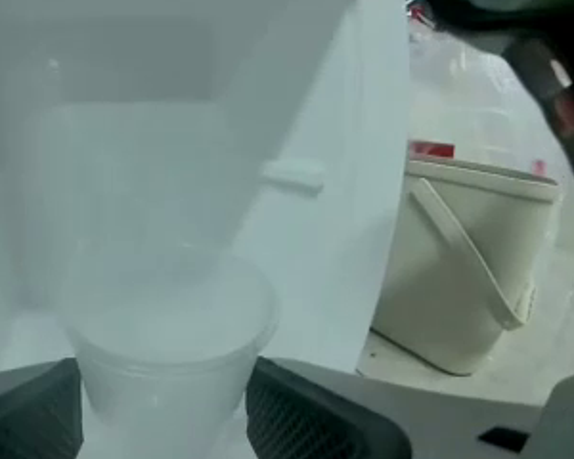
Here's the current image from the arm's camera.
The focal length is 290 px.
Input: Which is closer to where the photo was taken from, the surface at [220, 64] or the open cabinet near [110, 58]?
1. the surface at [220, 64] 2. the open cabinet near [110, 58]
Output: 2
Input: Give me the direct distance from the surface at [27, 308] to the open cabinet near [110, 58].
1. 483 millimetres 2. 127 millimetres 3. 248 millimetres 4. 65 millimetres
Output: 3
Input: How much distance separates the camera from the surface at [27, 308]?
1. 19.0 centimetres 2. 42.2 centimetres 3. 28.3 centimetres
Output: 1
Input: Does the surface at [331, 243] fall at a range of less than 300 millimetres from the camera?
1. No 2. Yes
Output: 2
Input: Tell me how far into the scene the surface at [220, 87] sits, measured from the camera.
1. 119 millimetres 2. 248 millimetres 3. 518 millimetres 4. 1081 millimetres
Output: 2
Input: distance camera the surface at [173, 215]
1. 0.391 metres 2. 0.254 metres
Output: 2
